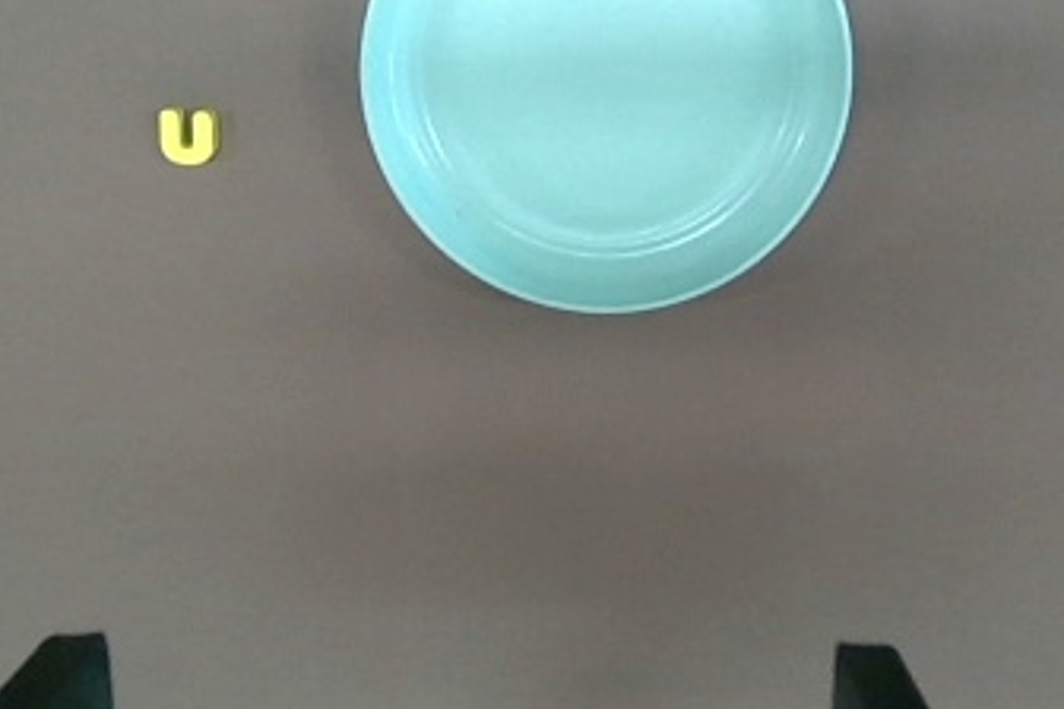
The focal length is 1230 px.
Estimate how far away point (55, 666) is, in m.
0.139
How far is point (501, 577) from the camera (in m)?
0.594
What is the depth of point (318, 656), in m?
0.613
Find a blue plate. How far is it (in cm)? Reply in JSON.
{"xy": [609, 49], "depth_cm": 51.4}
